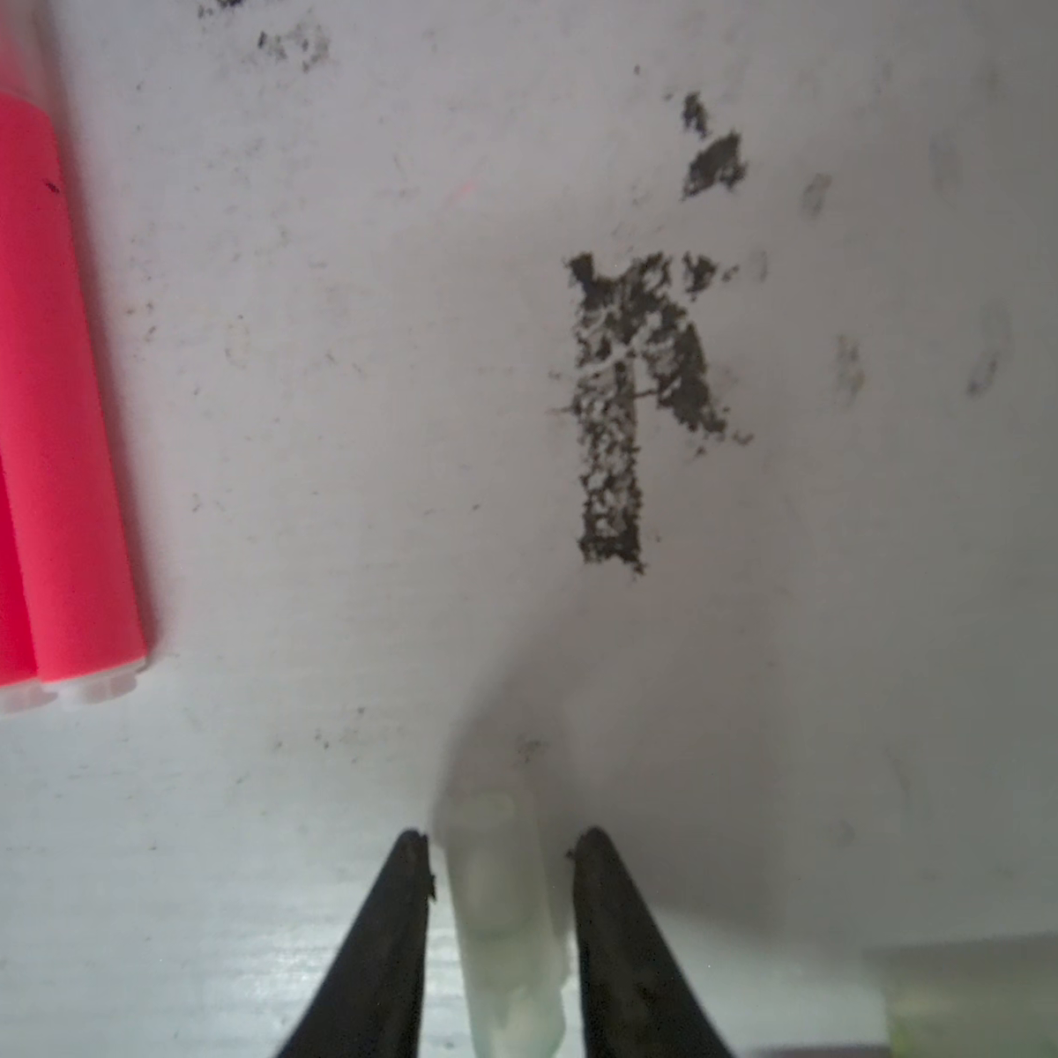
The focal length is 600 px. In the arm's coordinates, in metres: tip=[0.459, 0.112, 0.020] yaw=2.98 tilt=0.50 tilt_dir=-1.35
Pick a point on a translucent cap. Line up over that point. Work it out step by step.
Translucent cap: pixel (501, 915)
Where the gripper would land: (504, 837)
Error right in the image ≈ -0.001 m
Error up in the image ≈ -0.012 m
Image right, in the arm's axes = (cos(yaw), sin(yaw)) = (cos(2.98), sin(2.98)) = (-0.987, 0.161)
Image up, in the arm's axes = (-sin(yaw), cos(yaw)) = (-0.161, -0.987)
Move = error right · image right + error up · image up = -0.001 · (-0.987, 0.161) + (-0.012) · (-0.161, -0.987) = (0.003, 0.012) m
Goal = tip + move = (0.459, 0.112) + (0.003, 0.012) = (0.462, 0.124) m
Length of the move = √(0.003² + 0.012²) = 0.012 m
Lined up before the move (within 0.02 m)? 0.012 < 0.02, so yes
